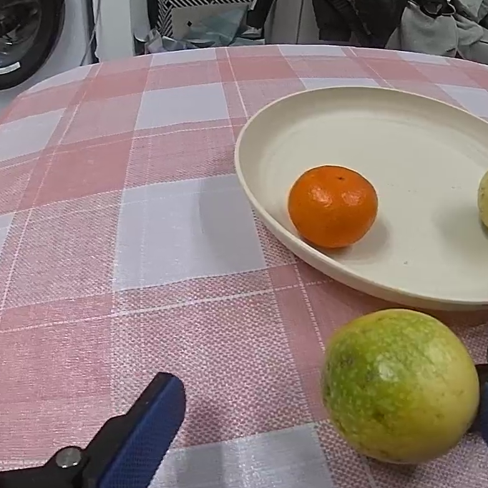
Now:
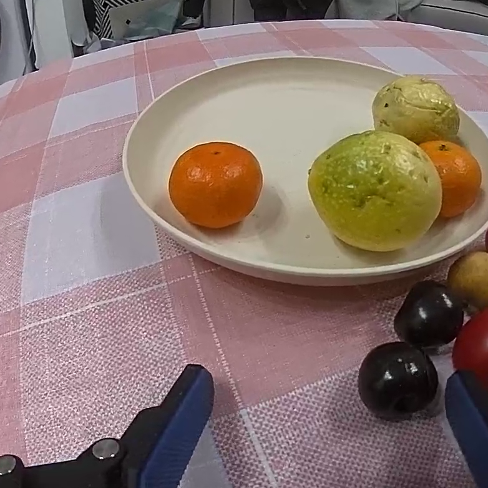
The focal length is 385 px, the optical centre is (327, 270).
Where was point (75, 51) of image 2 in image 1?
[137, 46]
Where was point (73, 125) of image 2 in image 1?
[161, 121]
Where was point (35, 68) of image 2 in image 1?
[96, 57]
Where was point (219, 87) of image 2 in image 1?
[315, 108]
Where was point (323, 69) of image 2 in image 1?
[411, 104]
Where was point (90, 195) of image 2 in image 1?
[187, 194]
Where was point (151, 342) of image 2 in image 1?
[258, 343]
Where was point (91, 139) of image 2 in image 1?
[183, 138]
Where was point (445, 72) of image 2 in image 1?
out of view
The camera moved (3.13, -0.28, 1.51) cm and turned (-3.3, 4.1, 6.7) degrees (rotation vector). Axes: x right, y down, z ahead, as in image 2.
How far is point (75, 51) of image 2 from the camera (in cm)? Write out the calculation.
Match in image 1: (137, 46)
Lens distortion: too large to triangulate
Depth ≈ 90.8 cm
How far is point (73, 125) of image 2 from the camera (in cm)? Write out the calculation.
Match in image 1: (161, 121)
Lens distortion: too large to triangulate
Depth ≈ 22.0 cm
